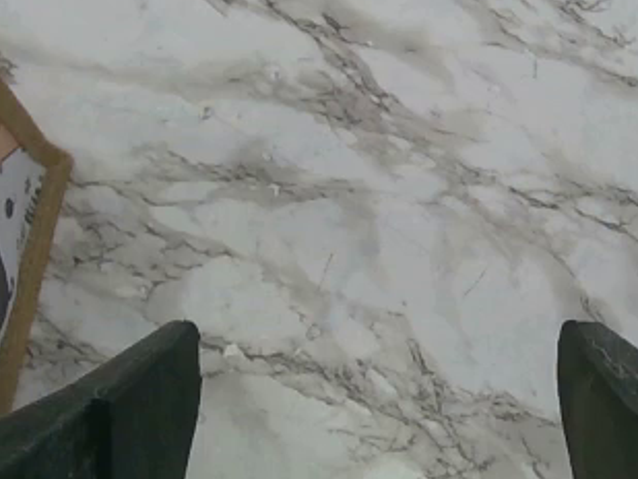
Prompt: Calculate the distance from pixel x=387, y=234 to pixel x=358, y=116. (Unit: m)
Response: 0.071 metres

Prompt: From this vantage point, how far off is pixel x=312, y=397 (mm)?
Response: 427 millimetres

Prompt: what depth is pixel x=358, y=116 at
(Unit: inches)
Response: 18.5 inches

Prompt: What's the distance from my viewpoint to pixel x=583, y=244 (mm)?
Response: 458 millimetres

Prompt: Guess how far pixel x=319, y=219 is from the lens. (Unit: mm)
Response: 451 millimetres

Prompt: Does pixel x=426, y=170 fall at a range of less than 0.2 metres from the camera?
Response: No

